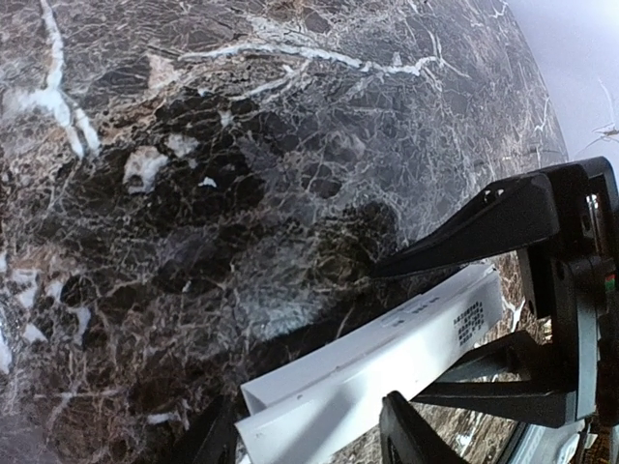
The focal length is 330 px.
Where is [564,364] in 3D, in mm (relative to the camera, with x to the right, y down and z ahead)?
(111, 55, 101)

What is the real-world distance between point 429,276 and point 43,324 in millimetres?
175

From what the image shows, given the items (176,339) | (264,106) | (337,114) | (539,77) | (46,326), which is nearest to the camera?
(46,326)

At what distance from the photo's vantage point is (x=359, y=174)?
14.7 cm

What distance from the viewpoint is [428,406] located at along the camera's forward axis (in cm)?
16.5

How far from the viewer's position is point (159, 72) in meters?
0.101

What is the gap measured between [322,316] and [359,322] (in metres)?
0.020

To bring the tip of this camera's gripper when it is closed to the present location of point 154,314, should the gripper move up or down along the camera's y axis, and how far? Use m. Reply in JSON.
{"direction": "up", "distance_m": 0.029}

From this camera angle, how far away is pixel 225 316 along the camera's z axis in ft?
0.355

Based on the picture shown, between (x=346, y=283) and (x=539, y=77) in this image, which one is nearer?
(x=346, y=283)

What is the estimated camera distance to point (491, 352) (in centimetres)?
13.7

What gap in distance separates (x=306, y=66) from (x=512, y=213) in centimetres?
10.5

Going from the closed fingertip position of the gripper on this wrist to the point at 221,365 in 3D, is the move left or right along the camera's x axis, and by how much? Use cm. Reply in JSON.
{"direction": "left", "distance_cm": 3.0}

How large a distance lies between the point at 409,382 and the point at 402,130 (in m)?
0.126

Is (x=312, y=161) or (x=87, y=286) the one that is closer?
(x=87, y=286)

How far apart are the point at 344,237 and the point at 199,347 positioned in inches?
2.88

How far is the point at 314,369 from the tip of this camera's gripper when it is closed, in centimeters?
1.8

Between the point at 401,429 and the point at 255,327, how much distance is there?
6.1 cm

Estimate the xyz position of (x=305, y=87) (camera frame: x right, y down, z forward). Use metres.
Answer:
(0.002, -0.063, 0.135)

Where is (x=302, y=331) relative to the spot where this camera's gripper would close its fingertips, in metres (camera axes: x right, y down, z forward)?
(-0.002, -0.017, 0.031)

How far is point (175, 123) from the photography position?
10.4 cm

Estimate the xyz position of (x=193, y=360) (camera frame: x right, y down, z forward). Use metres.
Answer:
(-0.035, 0.042, 0.100)

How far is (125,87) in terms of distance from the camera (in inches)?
3.70

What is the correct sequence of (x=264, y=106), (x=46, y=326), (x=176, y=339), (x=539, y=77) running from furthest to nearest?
(x=539, y=77), (x=264, y=106), (x=176, y=339), (x=46, y=326)

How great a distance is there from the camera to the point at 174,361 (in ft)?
0.318

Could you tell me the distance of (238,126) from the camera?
117 millimetres

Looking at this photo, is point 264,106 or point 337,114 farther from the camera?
point 337,114
